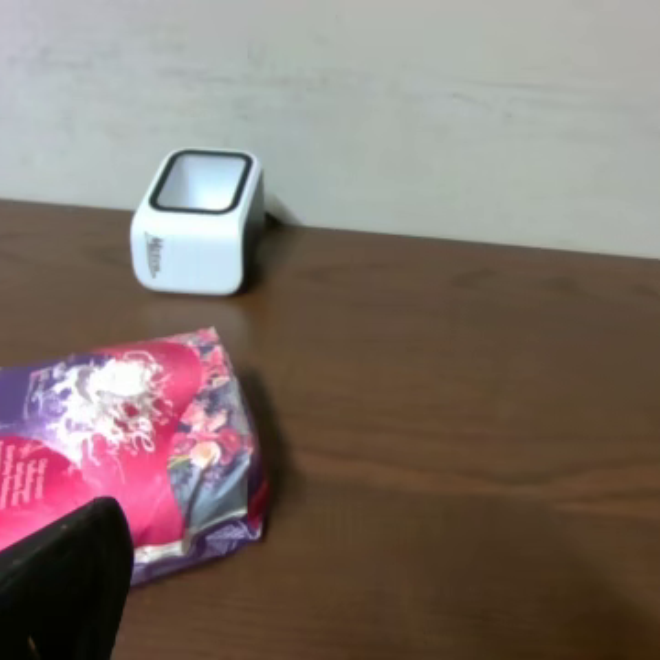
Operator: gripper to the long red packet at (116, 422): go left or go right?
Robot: left
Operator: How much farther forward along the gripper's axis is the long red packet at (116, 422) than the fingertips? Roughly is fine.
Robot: 15cm
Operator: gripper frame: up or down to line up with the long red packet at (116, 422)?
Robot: down
